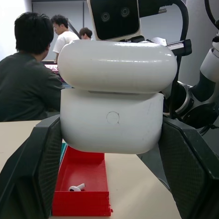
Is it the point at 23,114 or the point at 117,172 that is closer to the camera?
the point at 117,172

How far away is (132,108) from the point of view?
8.7cm

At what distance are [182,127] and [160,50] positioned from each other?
0.113 ft

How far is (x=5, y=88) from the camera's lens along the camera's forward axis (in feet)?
2.759

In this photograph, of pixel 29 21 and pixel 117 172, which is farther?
pixel 29 21

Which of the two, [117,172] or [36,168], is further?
[117,172]

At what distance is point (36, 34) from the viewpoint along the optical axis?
872 millimetres

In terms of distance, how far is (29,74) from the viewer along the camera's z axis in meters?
0.843

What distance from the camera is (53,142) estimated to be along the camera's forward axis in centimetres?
7.6

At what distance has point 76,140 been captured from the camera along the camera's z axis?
0.088 metres

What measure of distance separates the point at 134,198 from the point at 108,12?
282mm

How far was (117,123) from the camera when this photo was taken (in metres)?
0.086

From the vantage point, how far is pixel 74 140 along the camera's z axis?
0.088m

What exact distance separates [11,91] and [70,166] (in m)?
0.628

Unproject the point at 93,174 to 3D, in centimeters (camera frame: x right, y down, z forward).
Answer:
(-3.2, 12.9, 36.5)

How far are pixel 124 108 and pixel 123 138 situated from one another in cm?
1.4

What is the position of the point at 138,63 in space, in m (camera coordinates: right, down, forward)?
(0.012, -0.019, 0.077)
